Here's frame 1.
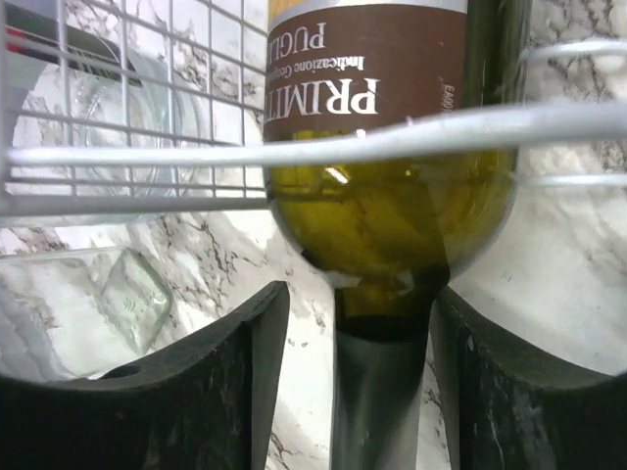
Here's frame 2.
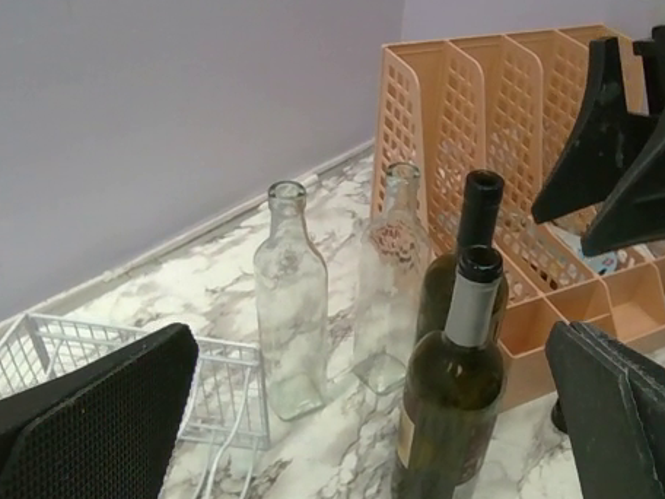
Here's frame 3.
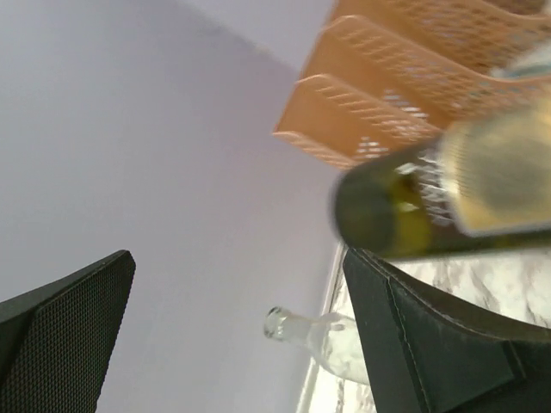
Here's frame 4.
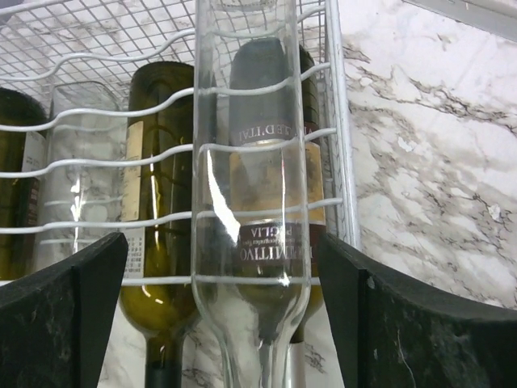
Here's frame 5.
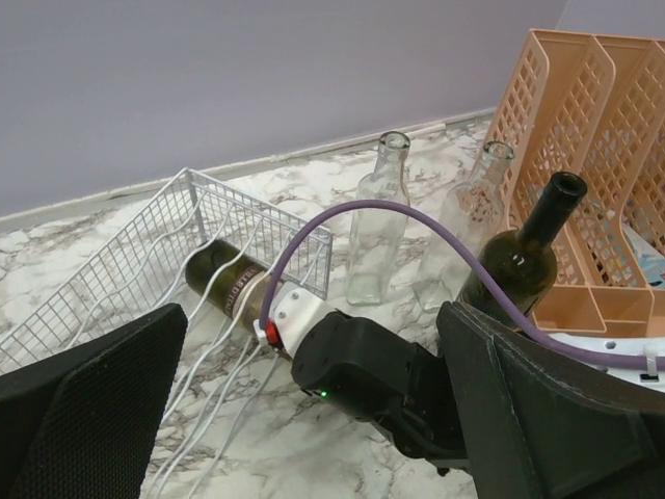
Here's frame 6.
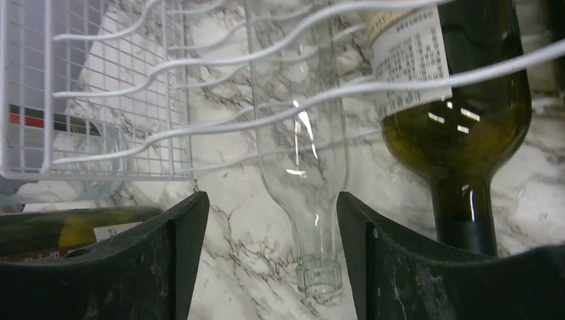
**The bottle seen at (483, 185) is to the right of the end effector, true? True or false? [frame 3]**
True.

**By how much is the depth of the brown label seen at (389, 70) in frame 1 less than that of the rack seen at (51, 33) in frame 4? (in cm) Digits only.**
34.4

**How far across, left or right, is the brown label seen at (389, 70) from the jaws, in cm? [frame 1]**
right by 0.8

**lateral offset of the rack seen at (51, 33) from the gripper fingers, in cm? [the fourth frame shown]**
left by 22.4

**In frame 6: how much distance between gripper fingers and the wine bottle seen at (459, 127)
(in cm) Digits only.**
9.8

